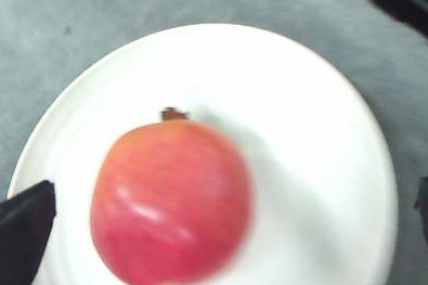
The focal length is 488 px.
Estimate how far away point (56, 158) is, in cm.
29.1
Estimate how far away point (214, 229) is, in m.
0.211
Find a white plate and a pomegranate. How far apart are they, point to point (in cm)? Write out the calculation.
White plate: pixel (335, 145), depth ≈ 25.8 cm
Pomegranate: pixel (172, 204), depth ≈ 20.6 cm
Difference across the image ≈ 8.1 cm
Depth difference = 25.8 - 20.6 = 5.2 cm
Straight-line distance = sqrt(difference across the image^2 + depth difference^2) = sqrt(8.1^2 + 5.2^2) = 9.6 cm
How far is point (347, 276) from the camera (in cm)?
22.9
